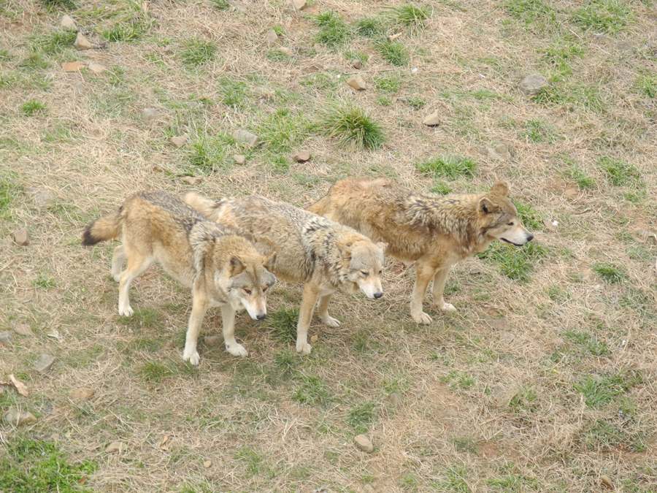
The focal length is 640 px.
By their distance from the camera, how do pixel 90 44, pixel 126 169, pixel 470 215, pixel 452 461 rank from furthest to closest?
pixel 90 44
pixel 126 169
pixel 470 215
pixel 452 461

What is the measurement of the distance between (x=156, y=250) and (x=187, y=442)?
2367mm

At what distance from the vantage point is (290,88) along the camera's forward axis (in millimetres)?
12320

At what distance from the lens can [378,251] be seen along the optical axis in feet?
26.0

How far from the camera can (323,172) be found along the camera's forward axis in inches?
425

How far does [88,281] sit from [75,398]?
197 centimetres

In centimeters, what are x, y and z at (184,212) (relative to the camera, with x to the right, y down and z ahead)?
(-178, -41, 793)

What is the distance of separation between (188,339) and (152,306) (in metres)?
1.03

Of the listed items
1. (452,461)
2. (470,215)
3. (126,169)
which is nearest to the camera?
(452,461)

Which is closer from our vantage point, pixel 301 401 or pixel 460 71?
pixel 301 401

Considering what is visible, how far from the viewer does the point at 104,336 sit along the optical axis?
7.91m

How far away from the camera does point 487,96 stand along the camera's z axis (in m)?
12.7

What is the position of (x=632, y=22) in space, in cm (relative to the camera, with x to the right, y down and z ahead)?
(686, -506, 1450)

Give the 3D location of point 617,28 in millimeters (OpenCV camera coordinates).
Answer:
(6448, -4863, 14312)

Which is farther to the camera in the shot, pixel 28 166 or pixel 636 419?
pixel 28 166

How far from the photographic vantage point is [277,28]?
13227mm

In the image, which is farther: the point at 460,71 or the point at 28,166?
the point at 460,71

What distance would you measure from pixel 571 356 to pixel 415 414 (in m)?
2.40

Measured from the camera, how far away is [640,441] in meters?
7.42

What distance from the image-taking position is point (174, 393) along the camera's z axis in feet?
24.2

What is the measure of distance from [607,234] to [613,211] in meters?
0.67

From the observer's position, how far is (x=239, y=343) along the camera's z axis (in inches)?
321

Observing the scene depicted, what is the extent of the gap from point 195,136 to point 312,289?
14.4ft
